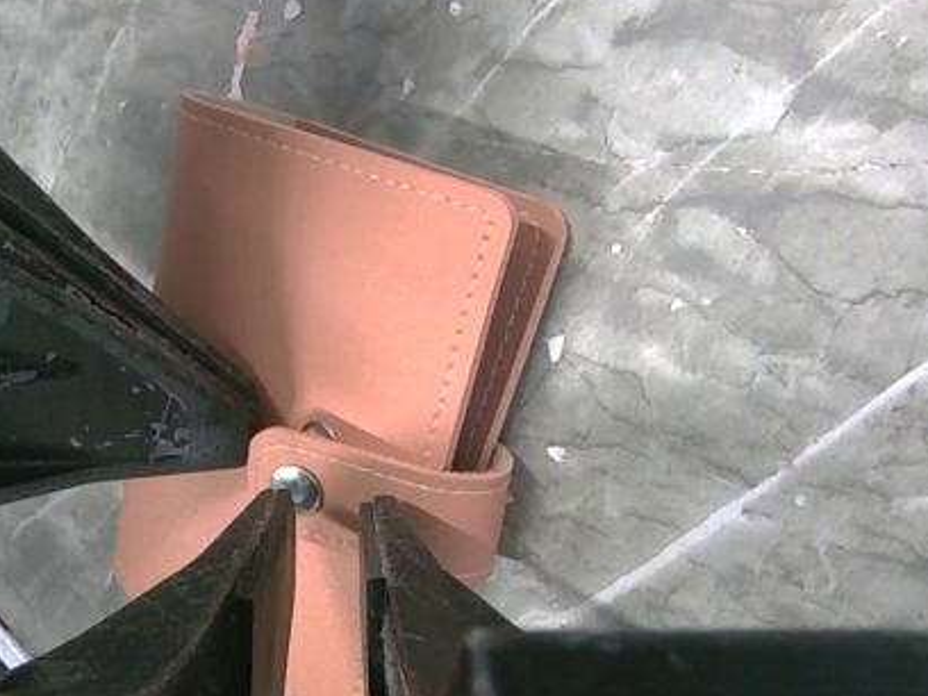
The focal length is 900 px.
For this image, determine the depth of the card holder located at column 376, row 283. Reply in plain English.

It's 14.3 cm away.

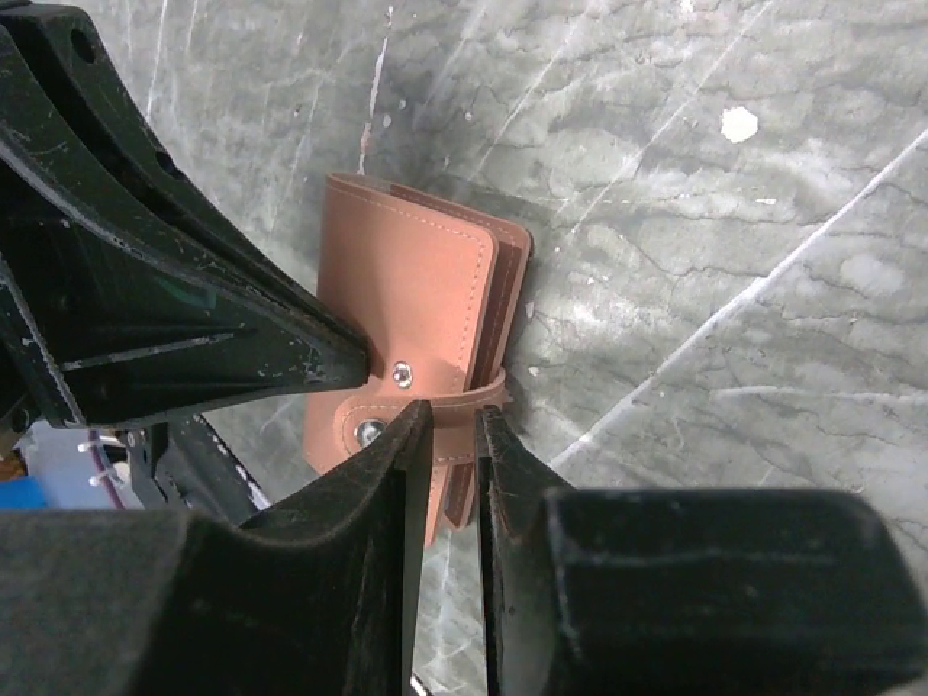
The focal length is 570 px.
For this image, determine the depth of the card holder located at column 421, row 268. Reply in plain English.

It's 16.0 cm away.

